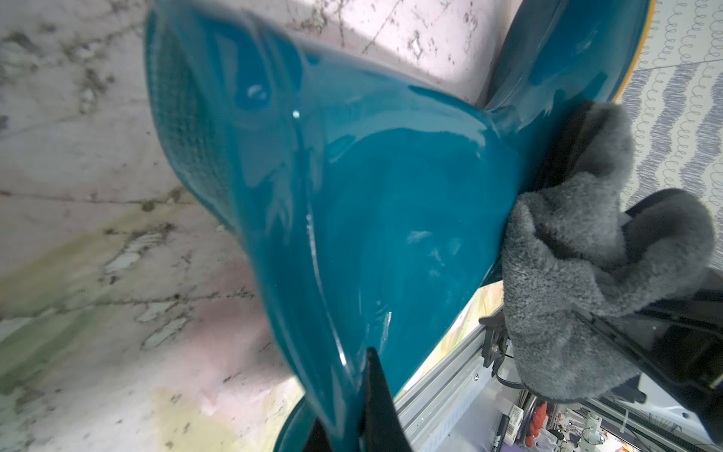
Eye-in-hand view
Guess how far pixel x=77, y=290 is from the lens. 0.077 m
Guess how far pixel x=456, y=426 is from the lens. 0.358 m
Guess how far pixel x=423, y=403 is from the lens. 0.273 m
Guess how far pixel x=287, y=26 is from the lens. 0.100 m
